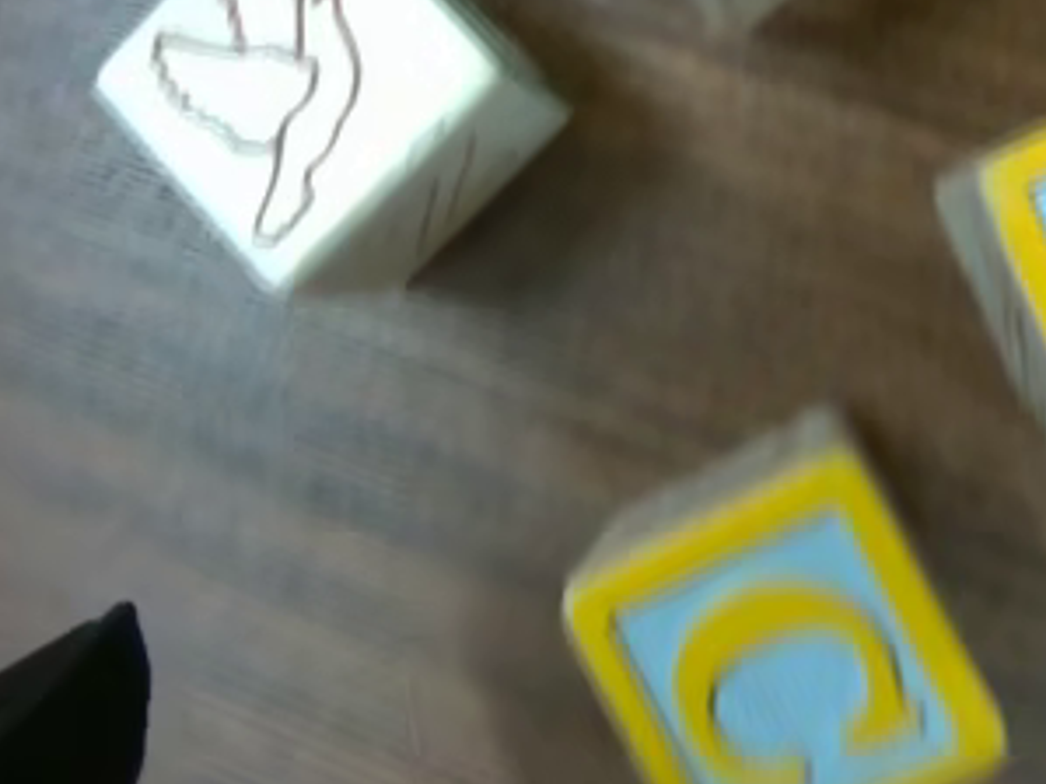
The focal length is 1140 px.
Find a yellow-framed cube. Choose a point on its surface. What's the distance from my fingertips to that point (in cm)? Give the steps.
Where the fingertips would meet: pixel (616, 679), depth ≈ 9.5 cm
Yellow-framed cube: pixel (781, 670), depth ≈ 9.7 cm
Forward = object depth - fingertip depth = 9.7 - 9.5 = 0.2 cm
Right of the fingertips ≈ 1.4 cm
Down from the fingertips ≈ 0.0 cm
Total distance = √(forward² + right² + down²) = √(0.2² + 1.4² + 0.0²) = 1.4 cm
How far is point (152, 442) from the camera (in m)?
0.139
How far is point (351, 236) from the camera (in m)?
0.104
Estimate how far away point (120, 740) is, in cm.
9.1
